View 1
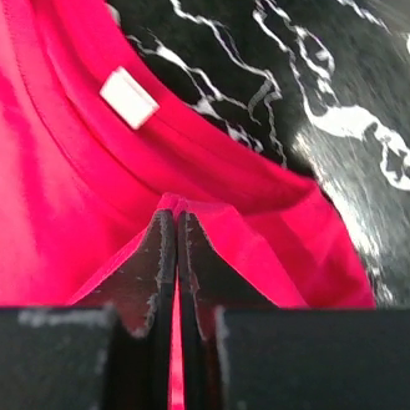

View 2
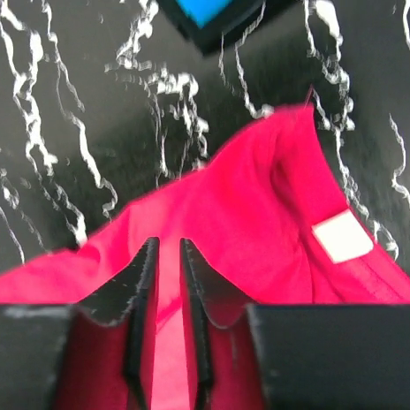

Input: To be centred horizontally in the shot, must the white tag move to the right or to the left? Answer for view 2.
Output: left
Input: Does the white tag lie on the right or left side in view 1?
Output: left
